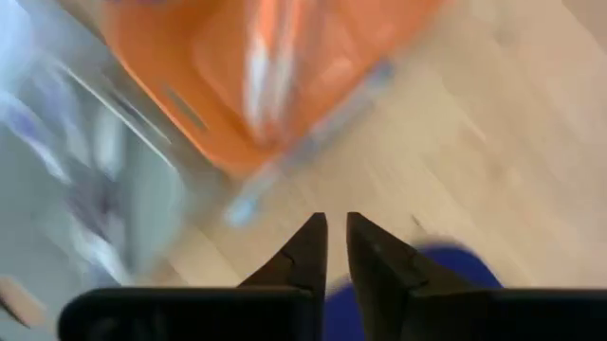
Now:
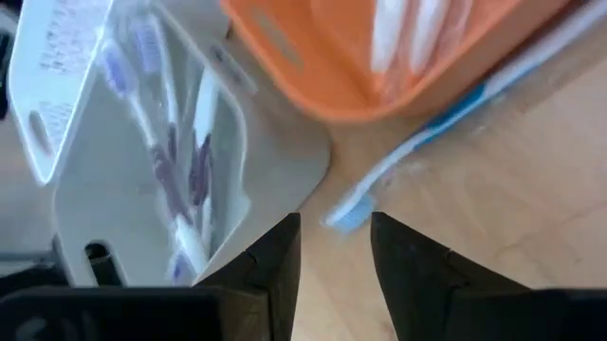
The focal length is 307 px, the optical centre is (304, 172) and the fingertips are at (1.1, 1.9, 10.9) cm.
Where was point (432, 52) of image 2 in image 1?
[285, 111]
